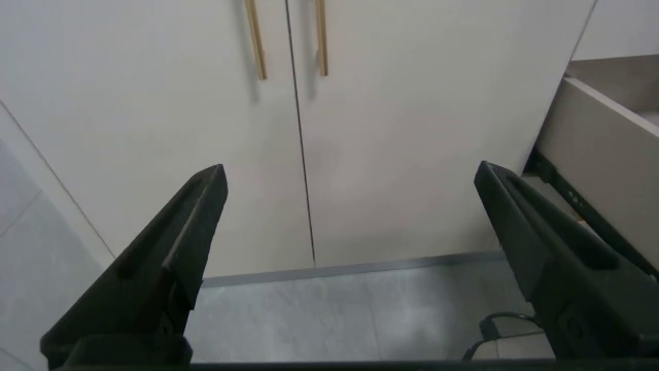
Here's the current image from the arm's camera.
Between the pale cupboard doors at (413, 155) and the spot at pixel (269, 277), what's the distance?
48 centimetres
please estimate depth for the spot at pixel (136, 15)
40 centimetres
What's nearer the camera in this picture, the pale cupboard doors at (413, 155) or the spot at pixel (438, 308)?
the pale cupboard doors at (413, 155)
